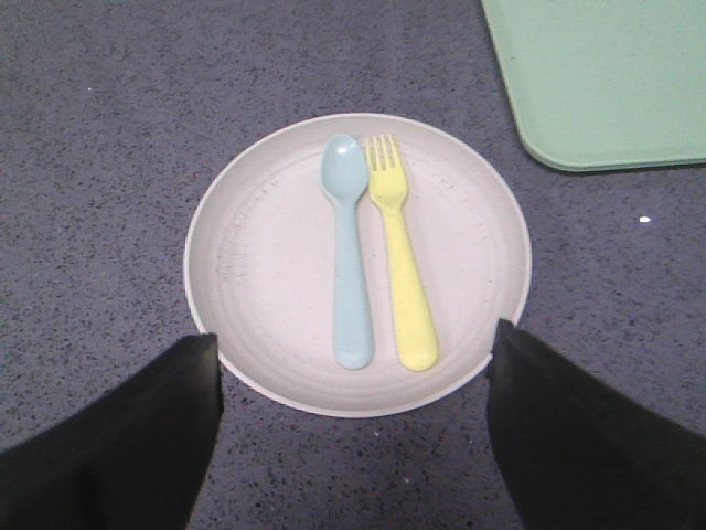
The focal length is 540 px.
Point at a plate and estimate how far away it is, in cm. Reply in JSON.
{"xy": [258, 256], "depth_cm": 34.2}
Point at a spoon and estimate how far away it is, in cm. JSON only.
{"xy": [344, 168], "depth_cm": 36.0}
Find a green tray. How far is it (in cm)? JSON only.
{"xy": [603, 76], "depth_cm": 39.1}
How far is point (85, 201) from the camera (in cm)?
37.0
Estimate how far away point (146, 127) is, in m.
0.399
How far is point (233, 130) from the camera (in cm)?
39.6
